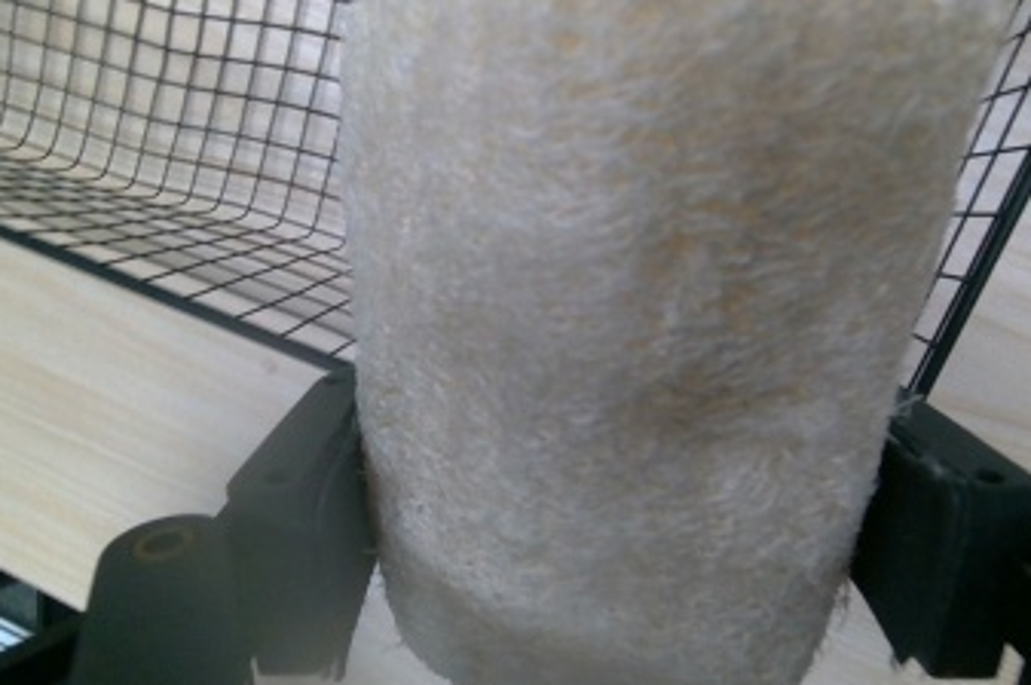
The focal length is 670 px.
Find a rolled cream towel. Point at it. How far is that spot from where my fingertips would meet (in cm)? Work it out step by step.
Where the fingertips would meet: pixel (590, 402), depth ≈ 11.2 cm
Rolled cream towel: pixel (625, 350), depth ≈ 5.6 cm
Ahead = object depth - fingertip depth = 5.6 - 11.2 = -5.6 cm
Right of the fingertips ≈ -0.1 cm
Down from the fingertips ≈ -0.8 cm
Total distance = sqrt(ahead^2 + right^2 + down^2) = sqrt((-5.6)^2 + (-0.1)^2 + (-0.8)^2) = 5.7 cm
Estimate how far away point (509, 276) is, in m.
0.055
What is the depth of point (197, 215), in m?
0.246
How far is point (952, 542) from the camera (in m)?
0.069
